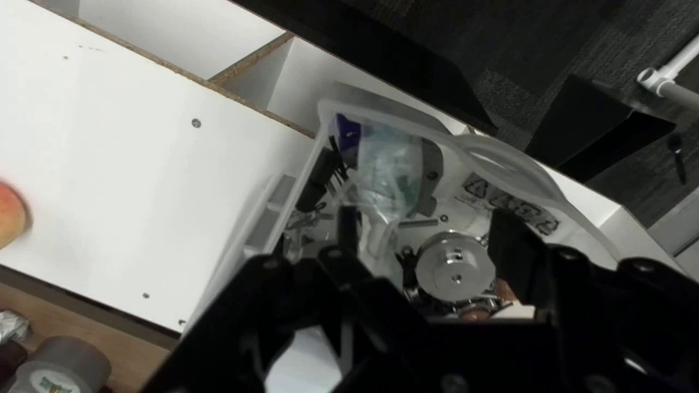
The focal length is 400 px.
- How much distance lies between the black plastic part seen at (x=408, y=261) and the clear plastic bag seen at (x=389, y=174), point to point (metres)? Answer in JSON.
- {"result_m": 0.073}
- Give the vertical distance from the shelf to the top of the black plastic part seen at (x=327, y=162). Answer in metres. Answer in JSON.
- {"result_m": 0.126}
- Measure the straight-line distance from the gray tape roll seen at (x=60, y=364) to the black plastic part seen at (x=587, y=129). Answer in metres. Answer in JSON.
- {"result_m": 1.077}
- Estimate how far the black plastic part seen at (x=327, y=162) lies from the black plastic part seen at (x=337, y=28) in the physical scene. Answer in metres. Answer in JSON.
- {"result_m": 0.585}
